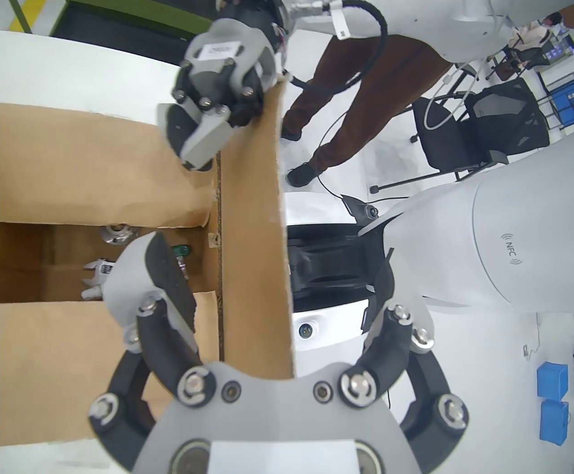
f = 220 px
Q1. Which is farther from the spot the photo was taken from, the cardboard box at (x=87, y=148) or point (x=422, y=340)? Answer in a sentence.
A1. Out of the cardboard box at (x=87, y=148) and point (x=422, y=340), the one further from the camera is the cardboard box at (x=87, y=148).

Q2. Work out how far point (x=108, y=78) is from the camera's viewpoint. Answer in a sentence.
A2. Relative to the camera, point (x=108, y=78) sits at a depth of 363 mm.

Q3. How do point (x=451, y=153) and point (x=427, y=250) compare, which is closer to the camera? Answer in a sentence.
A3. Between point (x=451, y=153) and point (x=427, y=250), the one that comes first in depth is point (x=427, y=250).

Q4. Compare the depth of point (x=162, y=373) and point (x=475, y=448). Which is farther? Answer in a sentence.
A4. Comparing how far point (x=162, y=373) and point (x=475, y=448) are from the camera, the farther is point (x=475, y=448).

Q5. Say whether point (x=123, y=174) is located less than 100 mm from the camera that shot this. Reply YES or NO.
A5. NO

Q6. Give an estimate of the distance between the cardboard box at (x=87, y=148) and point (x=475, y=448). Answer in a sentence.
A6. The segment joining the cardboard box at (x=87, y=148) and point (x=475, y=448) has a length of 2772 mm.

